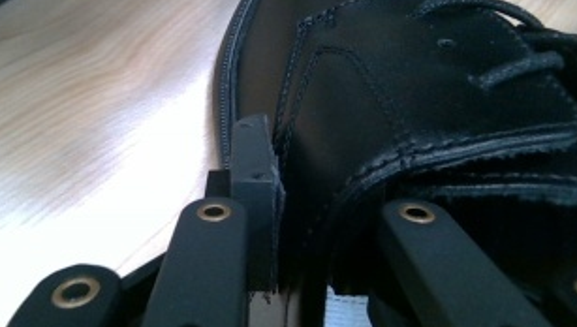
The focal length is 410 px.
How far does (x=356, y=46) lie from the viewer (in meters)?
0.098

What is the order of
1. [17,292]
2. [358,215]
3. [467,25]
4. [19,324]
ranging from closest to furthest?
[19,324]
[358,215]
[467,25]
[17,292]

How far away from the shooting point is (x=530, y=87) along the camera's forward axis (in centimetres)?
8.3

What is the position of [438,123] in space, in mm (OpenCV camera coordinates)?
(27, -7, 77)

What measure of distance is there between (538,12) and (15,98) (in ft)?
0.925

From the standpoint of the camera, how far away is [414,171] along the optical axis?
0.243ft

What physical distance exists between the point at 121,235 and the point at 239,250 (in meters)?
0.100

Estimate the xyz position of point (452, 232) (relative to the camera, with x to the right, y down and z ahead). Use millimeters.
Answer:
(26, 11, 69)

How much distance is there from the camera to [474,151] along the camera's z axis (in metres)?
0.073

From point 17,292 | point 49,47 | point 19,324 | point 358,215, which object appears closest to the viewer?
point 19,324

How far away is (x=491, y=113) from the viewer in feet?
0.255

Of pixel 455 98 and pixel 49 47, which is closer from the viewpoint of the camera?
pixel 455 98

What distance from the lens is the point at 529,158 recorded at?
7.5 cm

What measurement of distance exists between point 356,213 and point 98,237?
4.24 inches

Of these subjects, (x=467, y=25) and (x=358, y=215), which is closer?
(x=358, y=215)

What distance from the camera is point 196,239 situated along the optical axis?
66 millimetres

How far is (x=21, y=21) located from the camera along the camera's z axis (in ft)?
0.509

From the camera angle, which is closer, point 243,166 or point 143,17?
point 243,166

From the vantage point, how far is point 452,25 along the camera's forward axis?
100 mm

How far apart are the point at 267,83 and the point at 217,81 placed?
0.172 feet

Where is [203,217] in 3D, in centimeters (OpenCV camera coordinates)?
(-1.5, 1.0, 7.3)

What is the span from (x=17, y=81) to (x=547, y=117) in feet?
0.558

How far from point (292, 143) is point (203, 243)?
37mm
